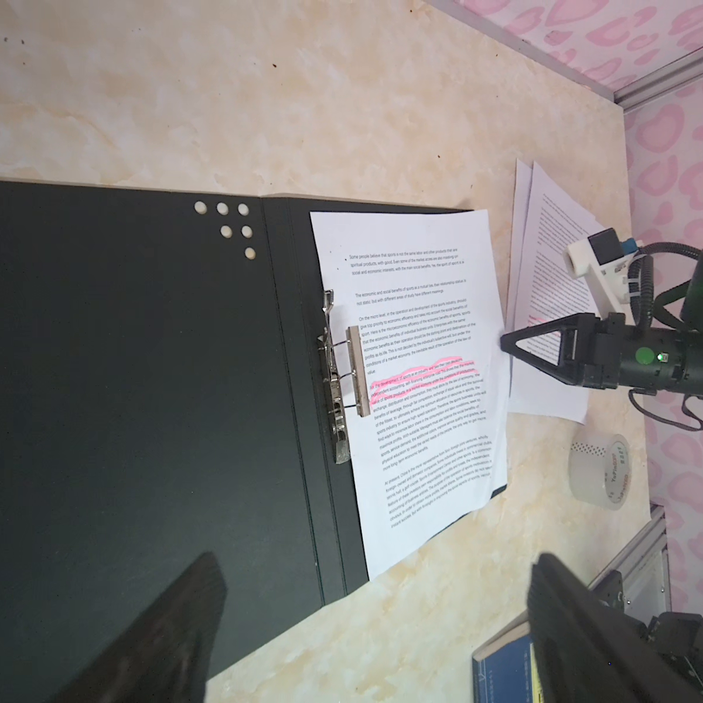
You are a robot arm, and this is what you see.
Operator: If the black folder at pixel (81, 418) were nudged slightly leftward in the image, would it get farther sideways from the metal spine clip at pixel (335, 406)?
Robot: yes
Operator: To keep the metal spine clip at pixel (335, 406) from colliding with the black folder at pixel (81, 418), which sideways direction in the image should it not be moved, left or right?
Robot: left
